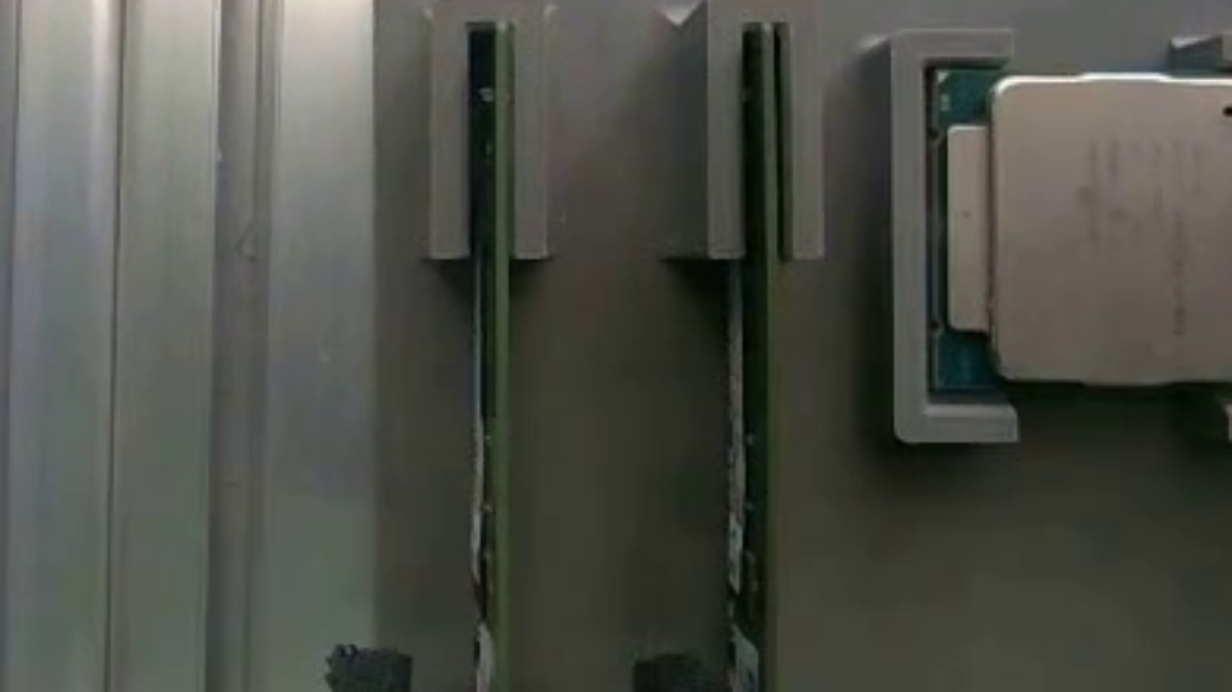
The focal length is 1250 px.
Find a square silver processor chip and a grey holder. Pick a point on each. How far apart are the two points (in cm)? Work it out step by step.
Square silver processor chip: at (1119, 232), depth ≈ 17.1 cm
Grey holder: at (611, 402), depth ≈ 18.3 cm
Offset in the image plane ≈ 7.4 cm
Depth offset = 18.3 - 17.1 = 1.2 cm
Total distance = √(offset in the image plane² + depth offset²) = √(7.4² + 1.2²) = 7.5 cm
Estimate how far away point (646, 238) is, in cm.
18.5
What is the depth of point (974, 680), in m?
0.183
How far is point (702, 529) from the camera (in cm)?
18.3
